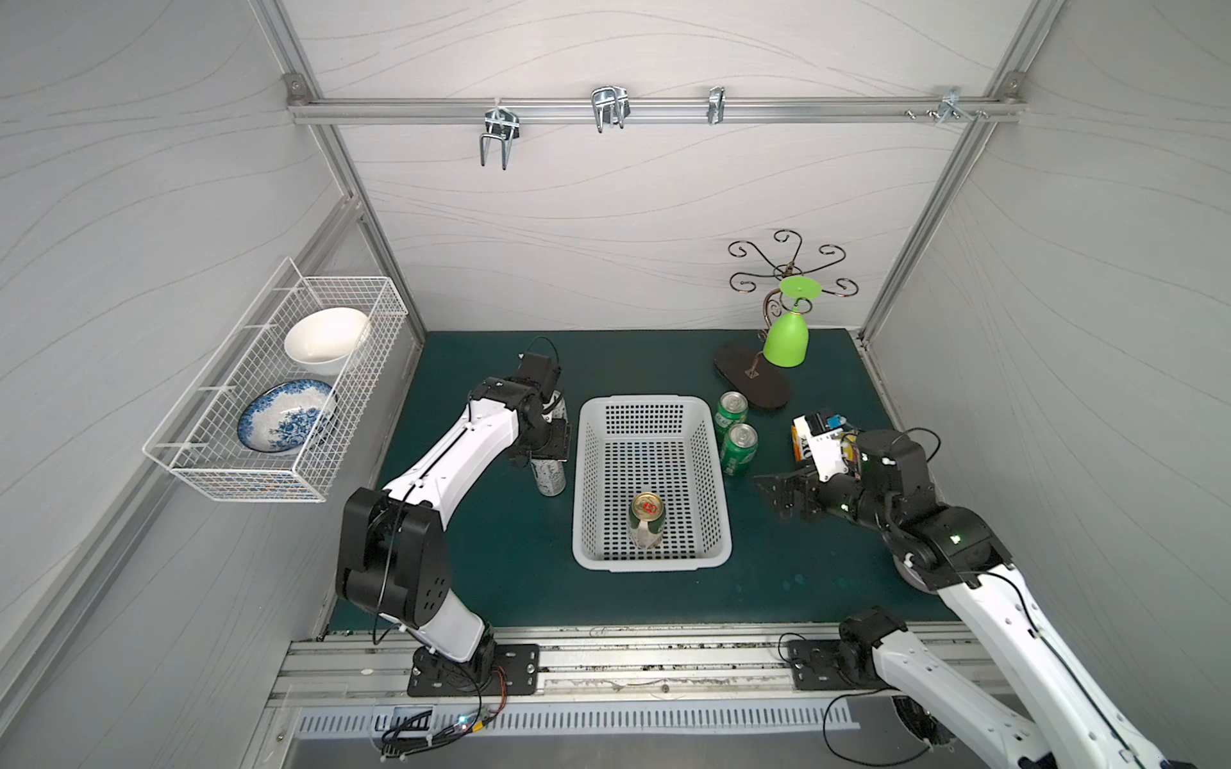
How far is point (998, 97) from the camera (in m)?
0.811
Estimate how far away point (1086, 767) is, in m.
0.394
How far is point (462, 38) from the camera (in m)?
0.769
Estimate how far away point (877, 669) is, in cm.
64.0
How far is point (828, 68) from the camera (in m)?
0.809
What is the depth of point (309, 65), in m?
0.791
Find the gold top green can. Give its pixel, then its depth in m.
(647, 511), 0.808 m
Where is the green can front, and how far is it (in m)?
(741, 440), 0.910 m
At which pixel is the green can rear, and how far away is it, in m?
(733, 407), 0.961 m
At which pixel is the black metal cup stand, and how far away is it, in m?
(762, 379), 1.139 m
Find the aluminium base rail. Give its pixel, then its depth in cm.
(301, 673), 75.8 cm
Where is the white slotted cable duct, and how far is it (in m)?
(405, 716), 0.731 m
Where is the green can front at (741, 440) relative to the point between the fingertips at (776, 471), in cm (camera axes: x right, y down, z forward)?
-1.0, -2.4, 18.1
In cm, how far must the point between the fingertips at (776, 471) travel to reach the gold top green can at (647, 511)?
22.8
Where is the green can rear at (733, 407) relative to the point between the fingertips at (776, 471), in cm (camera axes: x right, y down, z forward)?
-1.5, -8.4, 23.1
